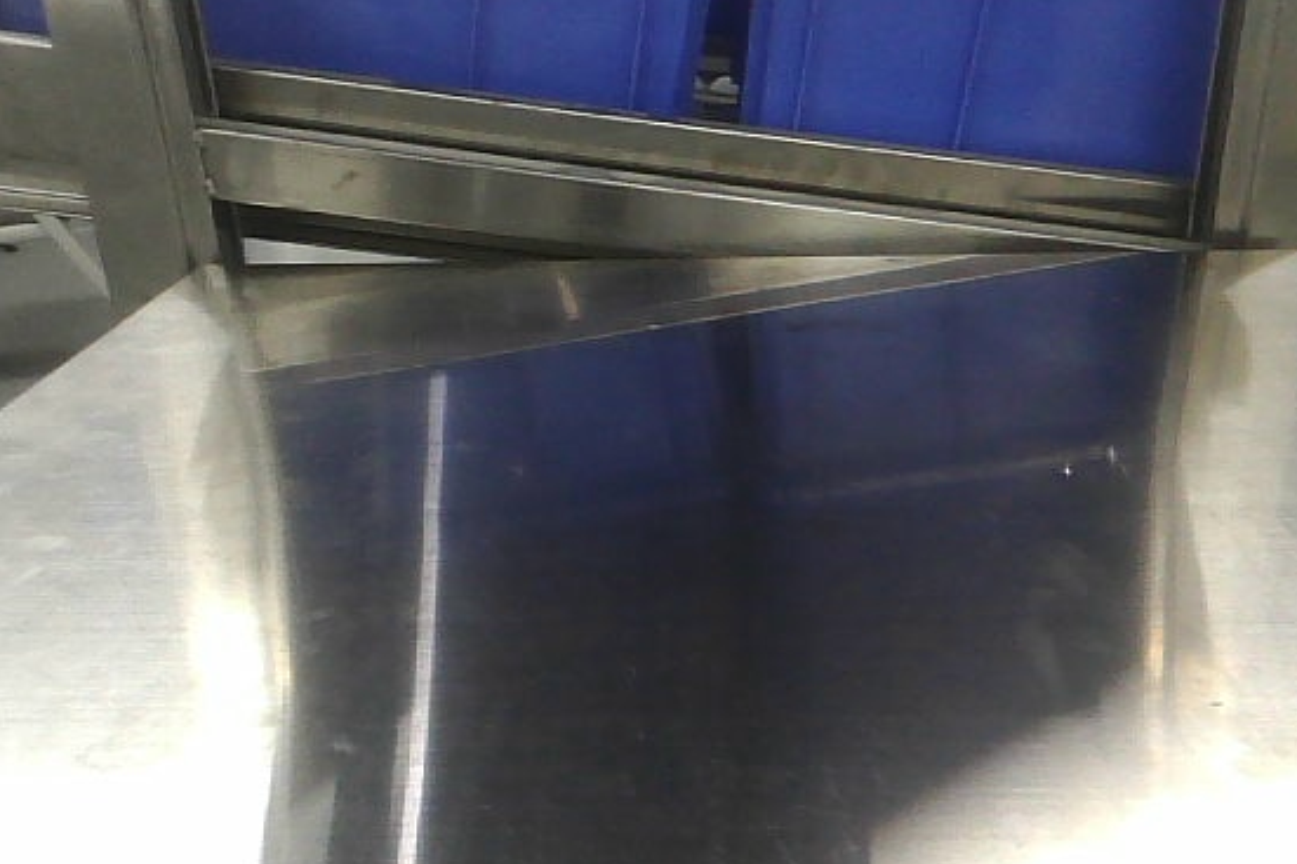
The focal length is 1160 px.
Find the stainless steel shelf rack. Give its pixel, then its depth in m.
(111, 173), 0.638 m
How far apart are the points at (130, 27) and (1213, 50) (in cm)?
59.1
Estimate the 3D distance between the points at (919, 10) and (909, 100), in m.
0.05
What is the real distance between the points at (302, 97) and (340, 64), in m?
0.05
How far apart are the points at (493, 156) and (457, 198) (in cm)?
4.7
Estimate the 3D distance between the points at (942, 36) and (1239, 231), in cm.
20.6
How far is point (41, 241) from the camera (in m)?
2.43
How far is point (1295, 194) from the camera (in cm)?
64.1
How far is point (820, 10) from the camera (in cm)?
69.0
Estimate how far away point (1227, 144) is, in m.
0.65
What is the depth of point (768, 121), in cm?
71.7
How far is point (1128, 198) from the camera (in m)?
0.71
